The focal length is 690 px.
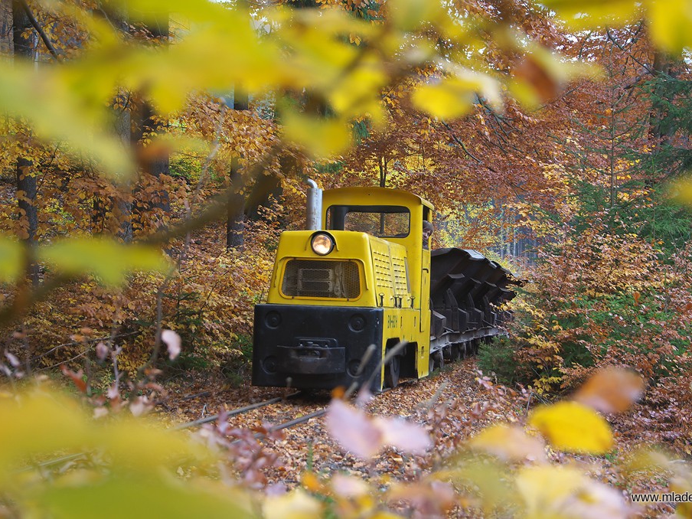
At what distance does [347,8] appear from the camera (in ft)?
40.4

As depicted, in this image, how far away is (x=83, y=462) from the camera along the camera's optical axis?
2982 mm

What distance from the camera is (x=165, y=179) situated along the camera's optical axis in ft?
35.2

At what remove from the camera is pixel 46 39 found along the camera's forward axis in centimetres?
747

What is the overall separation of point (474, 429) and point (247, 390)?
4.81 meters

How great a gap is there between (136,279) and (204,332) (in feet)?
4.56

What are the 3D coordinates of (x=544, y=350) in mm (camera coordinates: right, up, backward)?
(3044, -1402, -10527)

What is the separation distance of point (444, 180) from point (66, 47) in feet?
40.2

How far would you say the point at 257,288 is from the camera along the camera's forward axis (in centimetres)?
1232

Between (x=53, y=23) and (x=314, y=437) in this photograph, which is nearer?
(x=314, y=437)

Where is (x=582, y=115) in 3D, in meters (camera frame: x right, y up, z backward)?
(7.07, 4.32, -20.55)

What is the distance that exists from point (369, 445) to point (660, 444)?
25.5 ft

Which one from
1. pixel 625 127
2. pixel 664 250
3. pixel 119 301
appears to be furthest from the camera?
pixel 625 127

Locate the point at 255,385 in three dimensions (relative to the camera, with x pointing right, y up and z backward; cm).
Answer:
(-122, -170, -930)

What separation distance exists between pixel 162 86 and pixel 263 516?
3.18 ft

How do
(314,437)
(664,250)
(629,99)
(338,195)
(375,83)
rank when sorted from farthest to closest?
1. (629,99)
2. (664,250)
3. (338,195)
4. (314,437)
5. (375,83)

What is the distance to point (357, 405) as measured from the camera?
1490mm

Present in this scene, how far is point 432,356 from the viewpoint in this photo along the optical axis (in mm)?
13263

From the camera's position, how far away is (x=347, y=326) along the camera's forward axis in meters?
9.21

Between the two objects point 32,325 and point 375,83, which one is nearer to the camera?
point 375,83

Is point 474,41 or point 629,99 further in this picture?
point 629,99

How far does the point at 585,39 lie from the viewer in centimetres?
1716

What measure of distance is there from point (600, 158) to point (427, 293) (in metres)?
9.33
